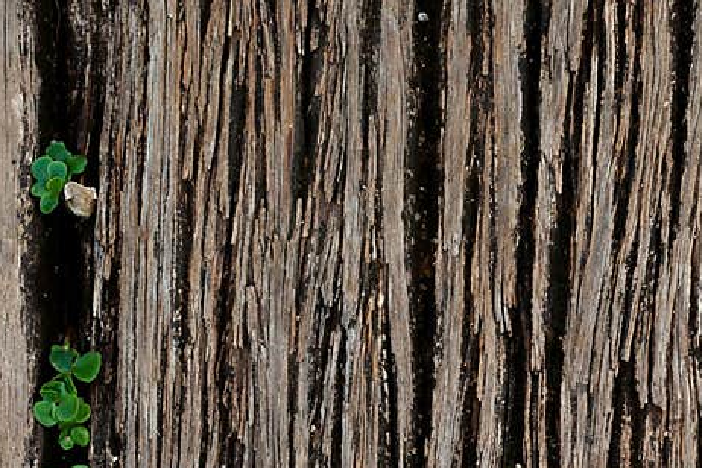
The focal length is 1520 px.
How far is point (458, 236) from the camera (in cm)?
36.5
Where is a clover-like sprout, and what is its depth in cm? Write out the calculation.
Position in the image: (67, 395)
Edges: (63, 449), (70, 348)
Size in the image = √((70 - 63)² + (449 - 348)²) = 101 px
Real size ≈ 2.4 cm
Distance from the camera = focal length · real size / size in the image = 1520 · 2.4 / 101 = 36.1 cm
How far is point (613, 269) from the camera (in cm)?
36.5
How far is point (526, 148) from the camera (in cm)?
36.5
